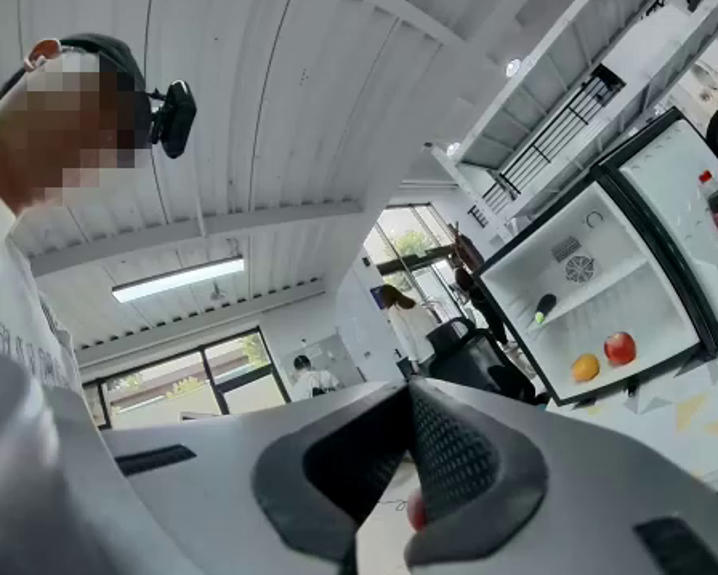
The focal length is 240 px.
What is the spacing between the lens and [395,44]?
115.1 cm

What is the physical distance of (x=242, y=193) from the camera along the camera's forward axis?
185.5cm

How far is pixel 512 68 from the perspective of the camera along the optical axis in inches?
82.61

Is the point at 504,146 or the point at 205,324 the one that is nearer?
the point at 504,146

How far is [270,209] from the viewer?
7.034ft

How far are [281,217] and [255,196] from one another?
305 mm

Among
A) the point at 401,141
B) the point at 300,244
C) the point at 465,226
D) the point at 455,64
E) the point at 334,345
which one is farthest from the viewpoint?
the point at 465,226

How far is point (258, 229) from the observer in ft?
6.947

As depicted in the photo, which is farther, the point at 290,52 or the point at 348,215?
the point at 348,215

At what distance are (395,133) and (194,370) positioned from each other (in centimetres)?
377.8

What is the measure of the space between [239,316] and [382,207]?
2.412 metres

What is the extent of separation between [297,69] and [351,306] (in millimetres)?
3212

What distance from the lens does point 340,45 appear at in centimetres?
108.0

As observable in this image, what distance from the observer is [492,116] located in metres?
0.807

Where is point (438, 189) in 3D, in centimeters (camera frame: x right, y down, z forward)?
(193.2, -244.1, 548.9)

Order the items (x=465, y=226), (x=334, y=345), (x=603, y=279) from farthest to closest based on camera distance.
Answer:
(x=465, y=226) → (x=334, y=345) → (x=603, y=279)

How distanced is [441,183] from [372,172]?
12.466ft

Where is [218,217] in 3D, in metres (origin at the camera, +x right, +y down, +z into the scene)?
(-1.208, -0.563, 1.937)

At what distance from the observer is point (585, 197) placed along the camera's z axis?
0.339 m

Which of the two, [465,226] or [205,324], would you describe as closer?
[205,324]

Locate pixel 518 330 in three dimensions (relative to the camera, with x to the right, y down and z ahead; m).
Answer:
(0.398, 0.121, 0.531)

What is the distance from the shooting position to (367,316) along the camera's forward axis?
12.731ft

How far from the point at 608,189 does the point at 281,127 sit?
183.2cm
